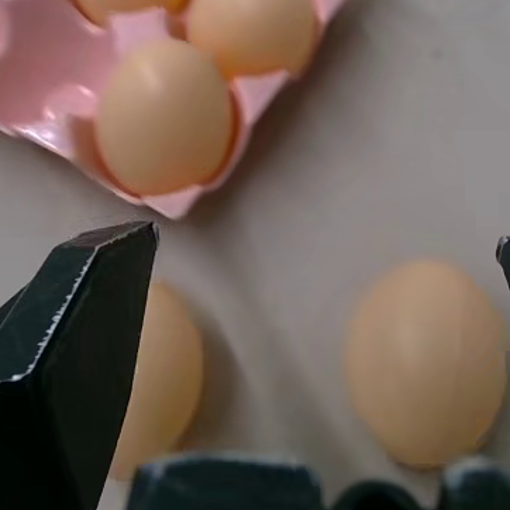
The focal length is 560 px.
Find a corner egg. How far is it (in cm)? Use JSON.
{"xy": [165, 117], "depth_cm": 15.2}
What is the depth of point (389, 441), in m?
0.123
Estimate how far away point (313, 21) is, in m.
0.175
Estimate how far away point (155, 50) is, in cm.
15.7
